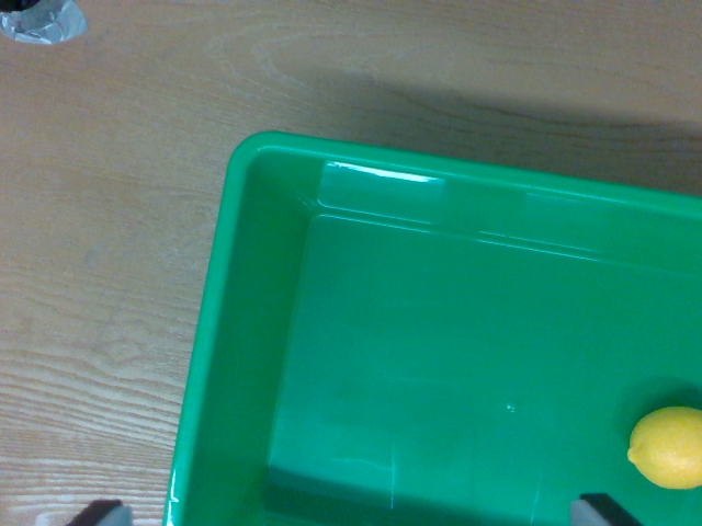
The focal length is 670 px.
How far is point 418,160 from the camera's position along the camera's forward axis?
1.202ft

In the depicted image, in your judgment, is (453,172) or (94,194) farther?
(94,194)

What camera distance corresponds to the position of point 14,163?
21.00 inches

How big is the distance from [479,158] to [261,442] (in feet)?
0.864

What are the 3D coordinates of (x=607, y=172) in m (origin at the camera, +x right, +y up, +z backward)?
(0.184, 0.072, -0.493)

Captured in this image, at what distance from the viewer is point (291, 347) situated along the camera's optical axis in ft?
1.652

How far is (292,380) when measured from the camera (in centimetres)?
50.3

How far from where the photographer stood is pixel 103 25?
531mm

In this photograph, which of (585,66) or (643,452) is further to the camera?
(585,66)

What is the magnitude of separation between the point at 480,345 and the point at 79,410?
1.024 ft

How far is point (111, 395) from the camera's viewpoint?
52.2 cm

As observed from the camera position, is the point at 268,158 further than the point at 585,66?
No

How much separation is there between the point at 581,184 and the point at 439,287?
16.1 cm

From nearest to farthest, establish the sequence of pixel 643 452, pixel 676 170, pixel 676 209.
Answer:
1. pixel 676 209
2. pixel 643 452
3. pixel 676 170

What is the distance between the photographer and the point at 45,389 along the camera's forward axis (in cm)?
52.6

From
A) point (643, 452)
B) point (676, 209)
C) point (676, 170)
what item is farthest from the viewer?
point (676, 170)

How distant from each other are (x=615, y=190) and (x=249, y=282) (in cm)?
21.5

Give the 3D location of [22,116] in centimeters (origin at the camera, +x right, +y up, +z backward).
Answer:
(-26.3, 12.2, -53.4)

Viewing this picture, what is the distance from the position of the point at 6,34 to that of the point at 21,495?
0.363 m

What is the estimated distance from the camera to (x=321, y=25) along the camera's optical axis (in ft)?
1.690

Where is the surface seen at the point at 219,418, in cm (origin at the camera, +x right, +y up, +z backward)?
(-8.1, -8.8, -40.2)

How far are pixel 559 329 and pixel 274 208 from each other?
224 mm

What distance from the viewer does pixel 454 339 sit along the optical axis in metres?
0.495
